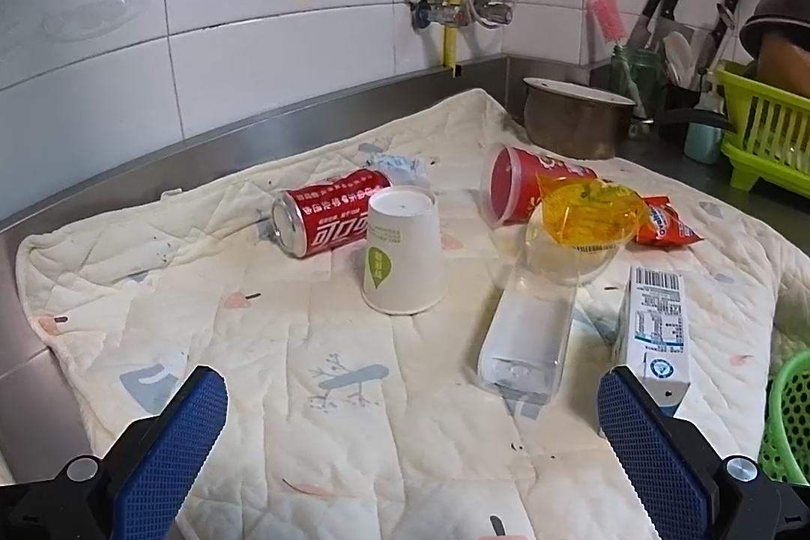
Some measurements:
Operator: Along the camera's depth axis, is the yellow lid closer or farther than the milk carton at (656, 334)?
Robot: Farther
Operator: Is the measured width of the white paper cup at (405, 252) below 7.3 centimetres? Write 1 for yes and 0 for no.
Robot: 1
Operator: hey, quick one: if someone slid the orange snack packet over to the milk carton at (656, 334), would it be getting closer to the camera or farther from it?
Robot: Closer
